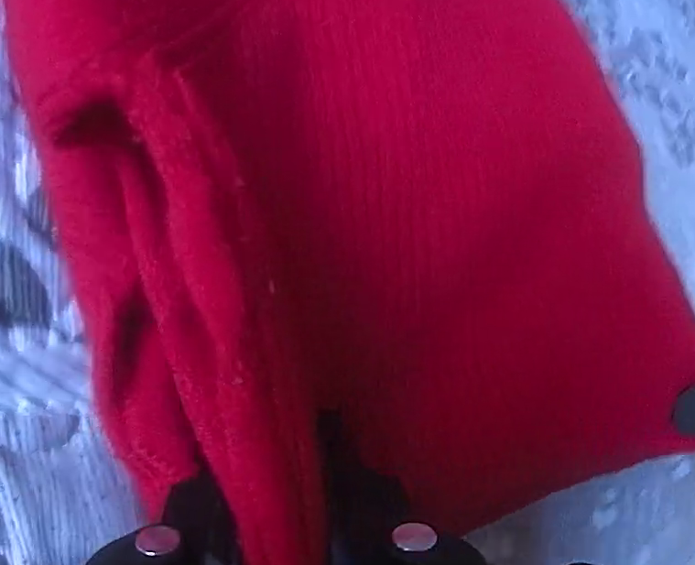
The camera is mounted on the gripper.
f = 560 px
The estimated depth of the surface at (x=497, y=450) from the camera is 6.1 inches.
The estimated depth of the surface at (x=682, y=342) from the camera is 7.4 inches.
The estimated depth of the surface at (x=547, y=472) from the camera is 6.5 inches.
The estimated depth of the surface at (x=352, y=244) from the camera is 5.6 inches.
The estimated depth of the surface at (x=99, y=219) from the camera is 4.2 inches.
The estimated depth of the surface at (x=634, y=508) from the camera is 9.5 inches.
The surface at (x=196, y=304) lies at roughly 3.6 inches from the camera.
